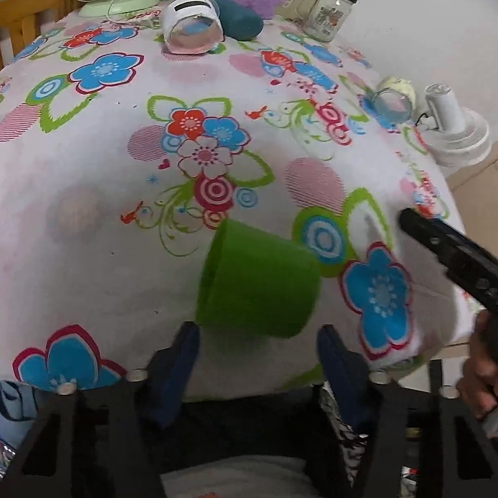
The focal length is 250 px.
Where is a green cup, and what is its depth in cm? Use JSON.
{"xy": [260, 283], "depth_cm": 10.4}
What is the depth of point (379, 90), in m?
0.270
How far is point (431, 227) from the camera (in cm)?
14.3
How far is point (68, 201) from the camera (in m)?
0.127
